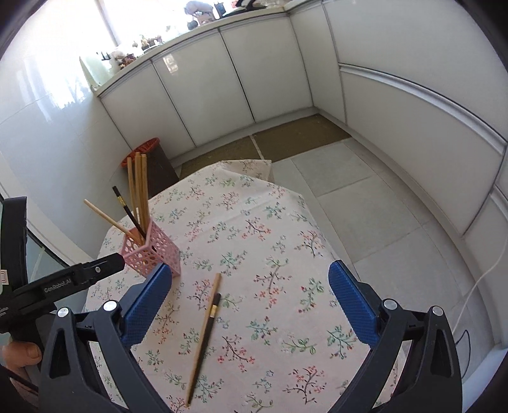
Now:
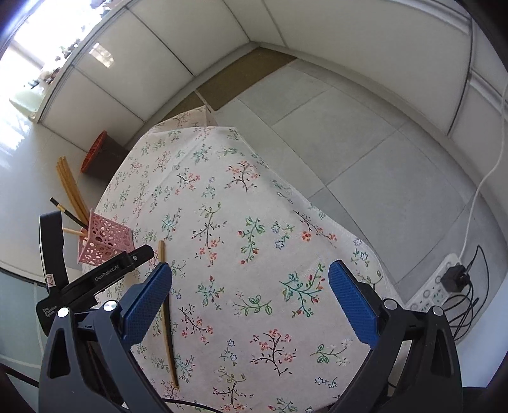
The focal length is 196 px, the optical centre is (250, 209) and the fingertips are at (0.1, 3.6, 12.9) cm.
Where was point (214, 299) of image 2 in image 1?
[265, 336]
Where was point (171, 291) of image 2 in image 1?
[218, 320]
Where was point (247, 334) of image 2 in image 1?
[288, 367]
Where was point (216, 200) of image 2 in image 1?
[284, 256]
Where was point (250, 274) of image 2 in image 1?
[303, 321]
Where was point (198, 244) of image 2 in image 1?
[260, 288]
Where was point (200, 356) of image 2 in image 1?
[232, 381]
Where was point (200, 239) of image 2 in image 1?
[263, 284]
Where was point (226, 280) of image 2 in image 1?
[280, 322]
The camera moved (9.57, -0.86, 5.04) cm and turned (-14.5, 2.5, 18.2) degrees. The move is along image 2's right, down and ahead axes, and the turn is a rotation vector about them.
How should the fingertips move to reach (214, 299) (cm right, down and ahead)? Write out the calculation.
In image 1: (265, 336)
Lens distortion: too large to triangulate
Estimated depth ≈ 21.3 cm
Right of the camera ≈ -4.3 cm
Down from the camera ≈ 10.7 cm
From the fingertips = (right, down, depth) − fingertips = (-4.3, 10.7, 21.3) − (0.1, 3.6, 12.9) = (-4.4, 7.1, 8.4) cm
Would the fingertips close on that exact spot? no
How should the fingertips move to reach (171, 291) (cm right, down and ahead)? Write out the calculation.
In image 1: (218, 320)
Lens distortion: too large to triangulate
Estimated depth ≈ 24.6 cm
Right of the camera ≈ -11.2 cm
Down from the camera ≈ 11.6 cm
From the fingertips = (right, down, depth) − fingertips = (-11.2, 11.6, 24.6) − (0.1, 3.6, 12.9) = (-11.3, 8.0, 11.7) cm
Would the fingertips close on that exact spot? no
